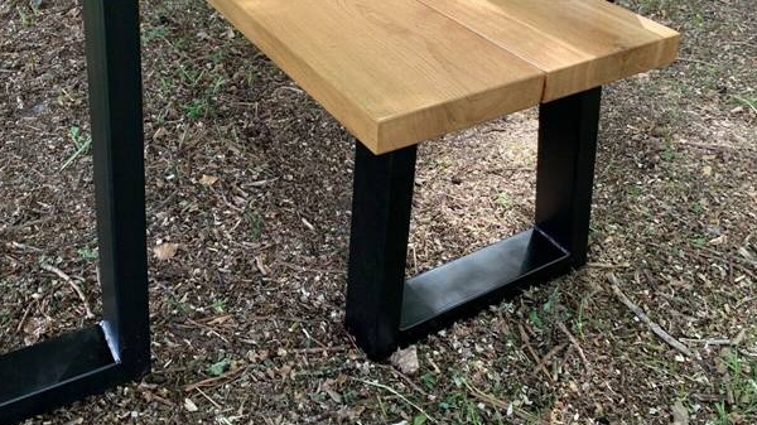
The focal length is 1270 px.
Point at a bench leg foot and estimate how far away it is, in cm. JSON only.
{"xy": [477, 270], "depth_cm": 208.6}
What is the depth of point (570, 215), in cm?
209.6
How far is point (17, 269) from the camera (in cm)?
210.5
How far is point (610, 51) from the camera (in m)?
1.751
